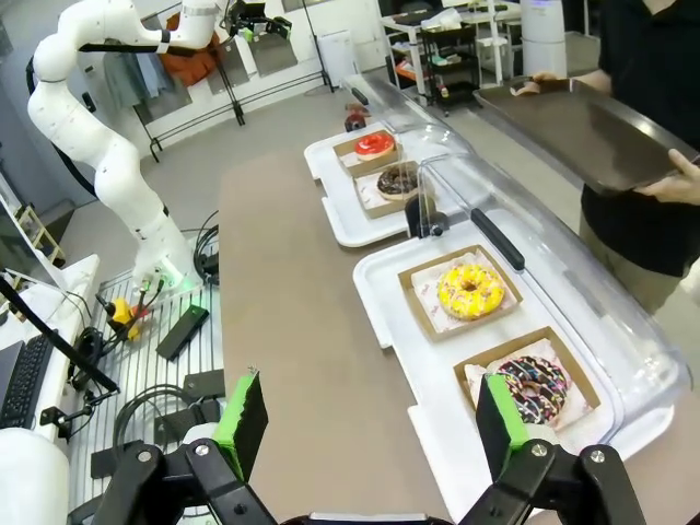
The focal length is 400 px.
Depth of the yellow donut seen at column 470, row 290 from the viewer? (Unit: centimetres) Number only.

57.0

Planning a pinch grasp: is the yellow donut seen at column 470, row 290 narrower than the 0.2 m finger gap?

Yes

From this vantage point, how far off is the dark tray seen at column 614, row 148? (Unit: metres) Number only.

0.506

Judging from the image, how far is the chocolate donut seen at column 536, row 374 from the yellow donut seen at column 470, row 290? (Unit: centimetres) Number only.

17.9

